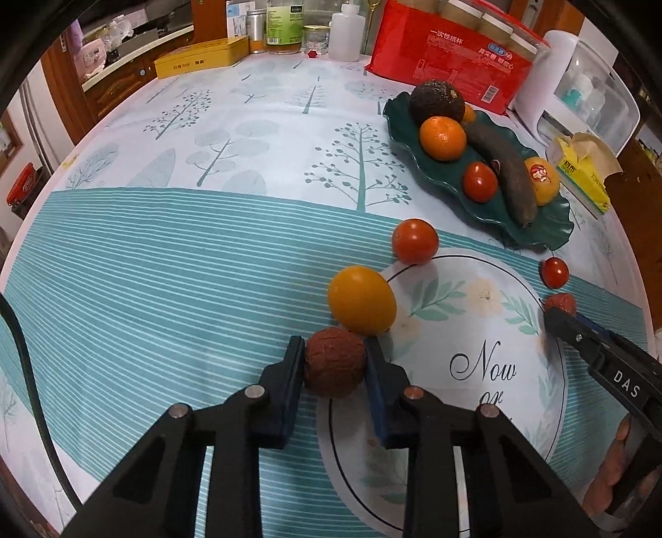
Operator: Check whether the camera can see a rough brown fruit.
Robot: Yep
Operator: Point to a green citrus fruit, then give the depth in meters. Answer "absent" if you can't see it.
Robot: absent
